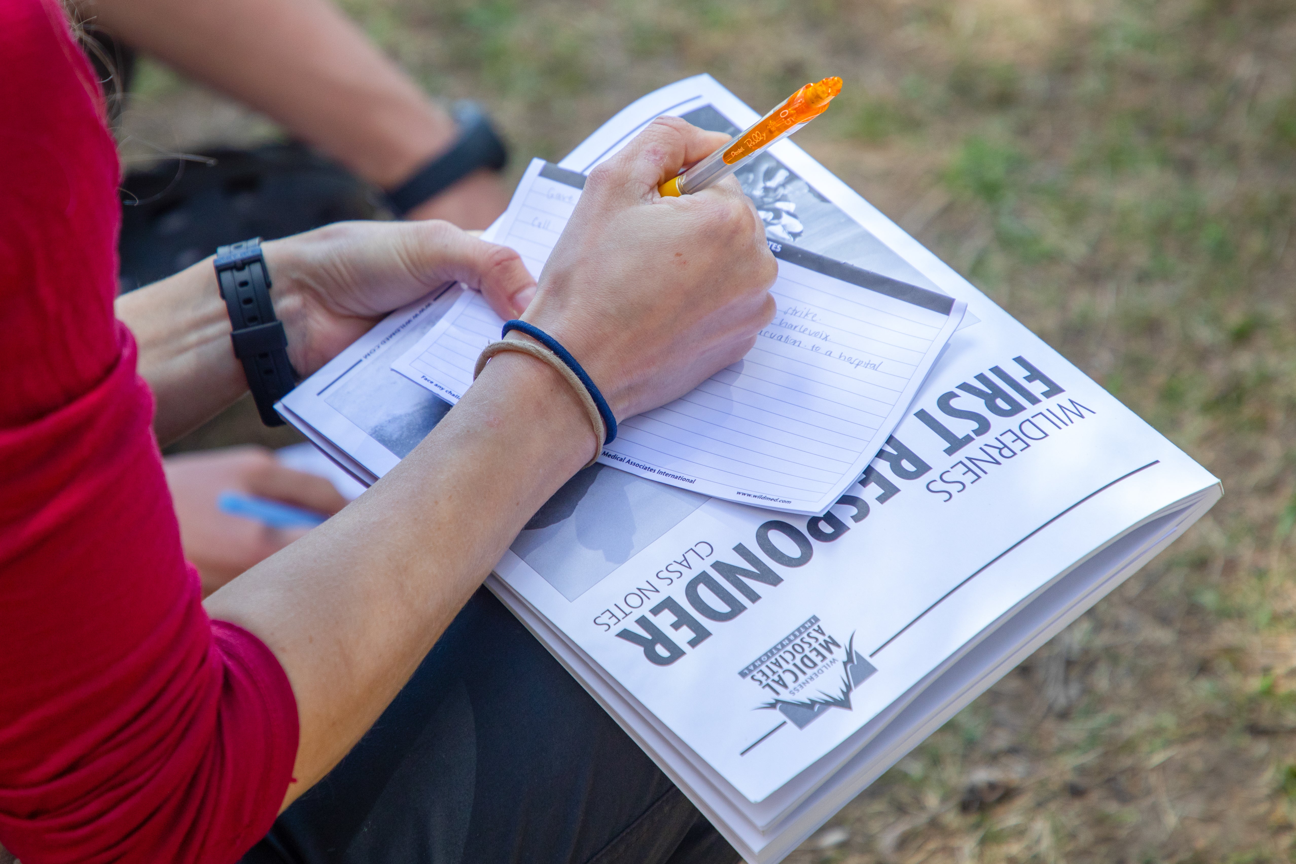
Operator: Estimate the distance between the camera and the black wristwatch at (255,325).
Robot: 47.5 cm
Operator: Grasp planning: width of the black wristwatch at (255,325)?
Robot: 2.0 cm
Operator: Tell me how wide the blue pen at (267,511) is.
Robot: 1.2 cm
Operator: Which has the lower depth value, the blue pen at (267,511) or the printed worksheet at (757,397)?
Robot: the printed worksheet
